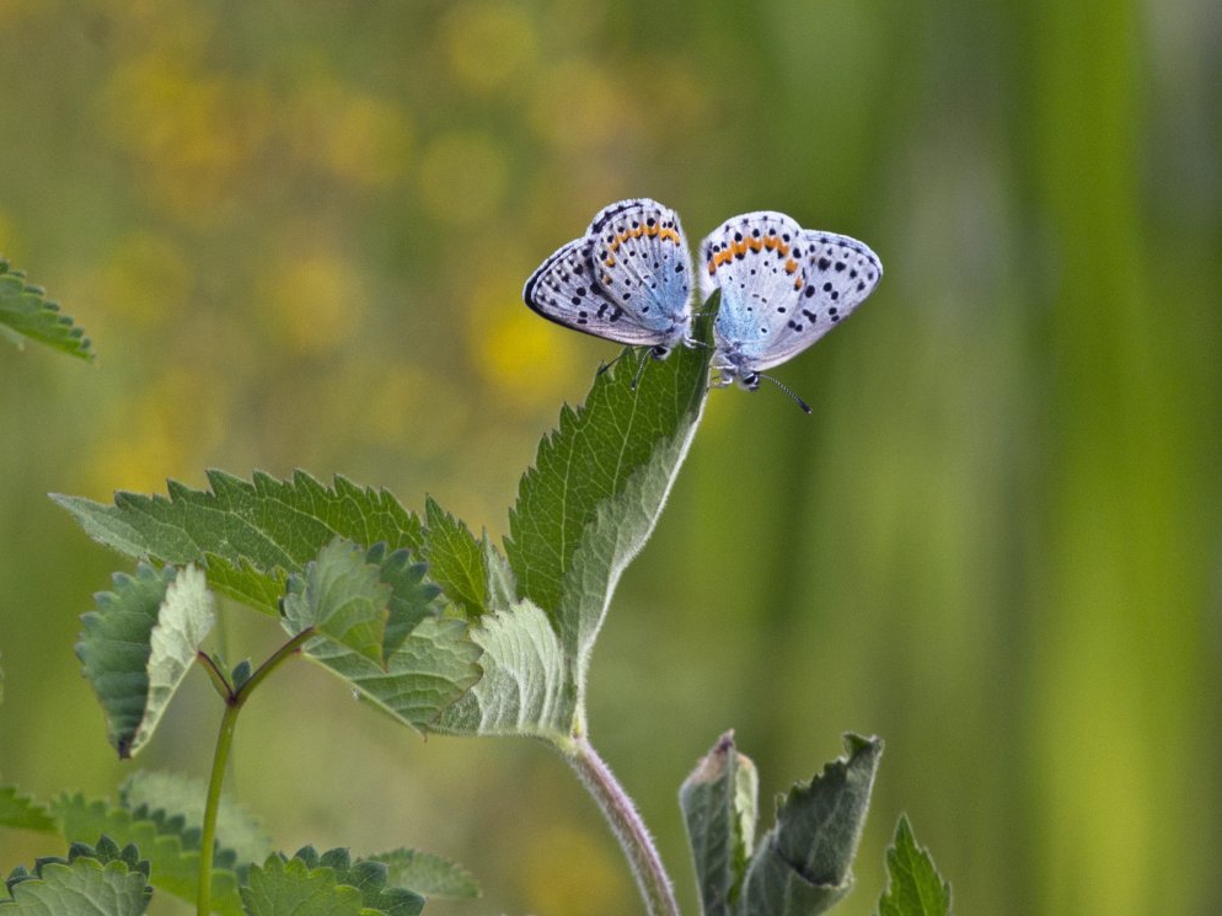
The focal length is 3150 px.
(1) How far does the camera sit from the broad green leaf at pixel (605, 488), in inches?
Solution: 9.8 in.
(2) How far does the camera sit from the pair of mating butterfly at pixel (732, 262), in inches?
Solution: 12.5 in.
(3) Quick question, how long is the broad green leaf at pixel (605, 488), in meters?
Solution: 0.035 m.
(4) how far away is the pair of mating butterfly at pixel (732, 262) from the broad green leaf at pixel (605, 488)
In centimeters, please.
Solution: 7.2 cm.
